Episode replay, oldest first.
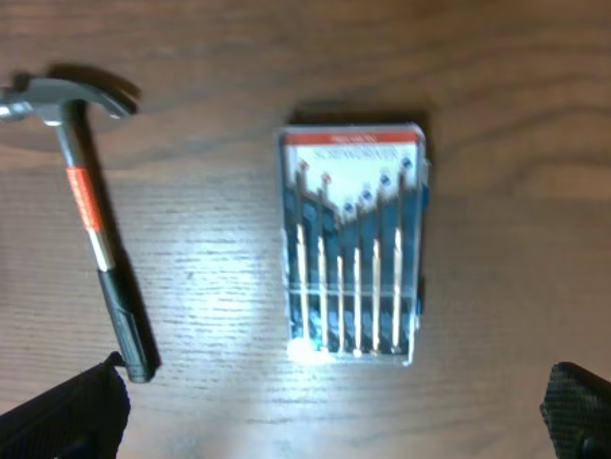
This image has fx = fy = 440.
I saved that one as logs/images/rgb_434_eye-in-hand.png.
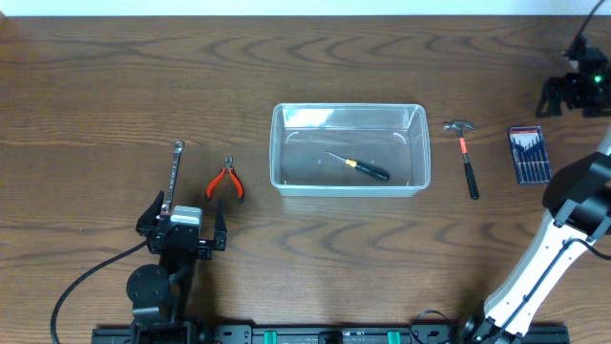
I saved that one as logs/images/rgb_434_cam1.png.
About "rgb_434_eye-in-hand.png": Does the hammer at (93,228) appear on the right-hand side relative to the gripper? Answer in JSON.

{"answer": false}

